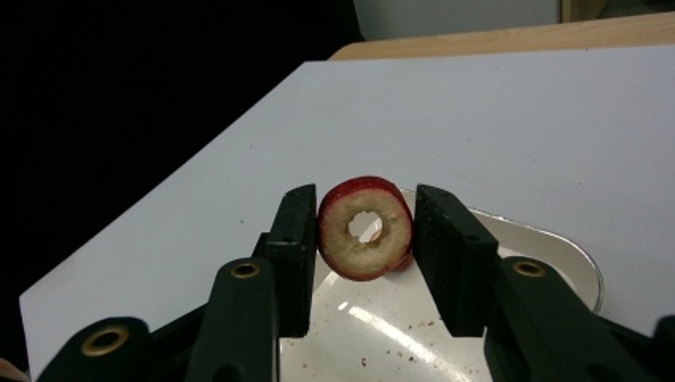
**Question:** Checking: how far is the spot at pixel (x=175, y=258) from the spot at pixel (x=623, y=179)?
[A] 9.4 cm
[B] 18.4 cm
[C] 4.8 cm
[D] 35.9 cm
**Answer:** [D]

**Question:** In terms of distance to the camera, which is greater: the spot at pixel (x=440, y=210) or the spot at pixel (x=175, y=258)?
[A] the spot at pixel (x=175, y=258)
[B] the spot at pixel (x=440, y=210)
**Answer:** [A]

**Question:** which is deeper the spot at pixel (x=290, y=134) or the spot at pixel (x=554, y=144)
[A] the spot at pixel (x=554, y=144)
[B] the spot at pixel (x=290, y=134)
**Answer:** [B]

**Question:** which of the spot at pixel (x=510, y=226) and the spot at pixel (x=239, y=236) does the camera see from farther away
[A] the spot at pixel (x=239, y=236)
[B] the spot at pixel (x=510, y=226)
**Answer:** [A]

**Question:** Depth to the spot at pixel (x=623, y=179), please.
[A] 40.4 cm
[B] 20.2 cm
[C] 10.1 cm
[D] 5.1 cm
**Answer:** [B]

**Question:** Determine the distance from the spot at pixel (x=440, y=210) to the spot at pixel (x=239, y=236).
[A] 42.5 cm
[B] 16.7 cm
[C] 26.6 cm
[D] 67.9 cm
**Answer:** [C]

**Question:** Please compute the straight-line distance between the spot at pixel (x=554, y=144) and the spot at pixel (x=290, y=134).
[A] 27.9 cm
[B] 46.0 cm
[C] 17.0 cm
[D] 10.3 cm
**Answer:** [A]

